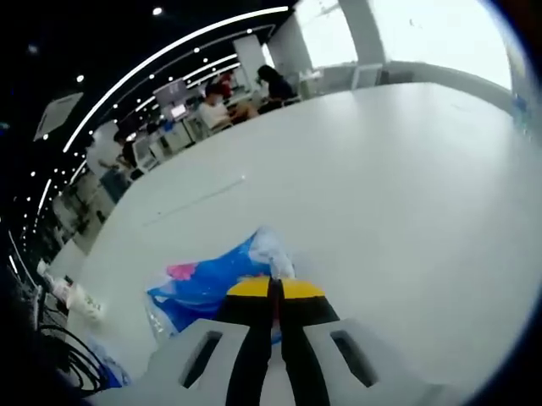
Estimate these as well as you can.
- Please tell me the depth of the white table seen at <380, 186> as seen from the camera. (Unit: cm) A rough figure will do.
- 23cm
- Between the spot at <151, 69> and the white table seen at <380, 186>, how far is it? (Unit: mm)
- 5546mm
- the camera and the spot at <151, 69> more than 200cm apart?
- yes
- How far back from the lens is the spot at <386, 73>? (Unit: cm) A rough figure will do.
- 123cm
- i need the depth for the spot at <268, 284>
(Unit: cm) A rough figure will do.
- 10cm
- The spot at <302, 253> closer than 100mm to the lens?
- no
